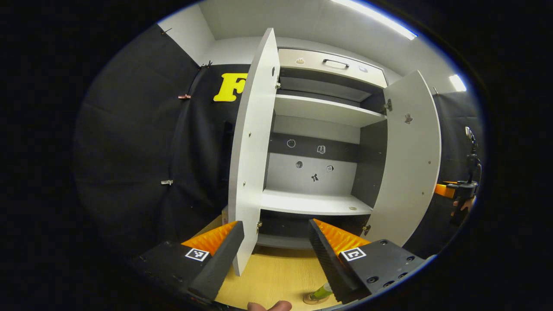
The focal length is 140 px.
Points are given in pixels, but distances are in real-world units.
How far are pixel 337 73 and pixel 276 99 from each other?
29.1 cm

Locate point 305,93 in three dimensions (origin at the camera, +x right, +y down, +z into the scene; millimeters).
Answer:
(167, -414, 692)

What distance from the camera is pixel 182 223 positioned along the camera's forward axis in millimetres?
708

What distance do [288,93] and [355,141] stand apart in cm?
49.0

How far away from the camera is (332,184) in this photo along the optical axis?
0.708 meters

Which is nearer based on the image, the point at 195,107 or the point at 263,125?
the point at 263,125

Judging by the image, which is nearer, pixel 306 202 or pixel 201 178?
pixel 306 202

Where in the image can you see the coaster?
[312,299]

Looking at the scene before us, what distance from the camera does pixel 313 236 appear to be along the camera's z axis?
0.115 m

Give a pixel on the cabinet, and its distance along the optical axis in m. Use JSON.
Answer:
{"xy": [319, 129], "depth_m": 0.707}

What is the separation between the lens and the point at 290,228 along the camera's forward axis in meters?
0.596

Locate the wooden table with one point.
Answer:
(276, 272)

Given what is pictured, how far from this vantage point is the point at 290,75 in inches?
20.24

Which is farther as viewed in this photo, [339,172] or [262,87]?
[339,172]

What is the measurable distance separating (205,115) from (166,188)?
0.607m

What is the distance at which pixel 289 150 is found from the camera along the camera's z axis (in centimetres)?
71.5

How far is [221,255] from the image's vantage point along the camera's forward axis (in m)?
0.070

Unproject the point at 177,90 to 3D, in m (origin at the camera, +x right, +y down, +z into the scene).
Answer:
(-0.669, -0.515, 0.649)

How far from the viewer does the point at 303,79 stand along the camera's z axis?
21.23 inches

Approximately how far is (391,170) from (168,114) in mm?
1185
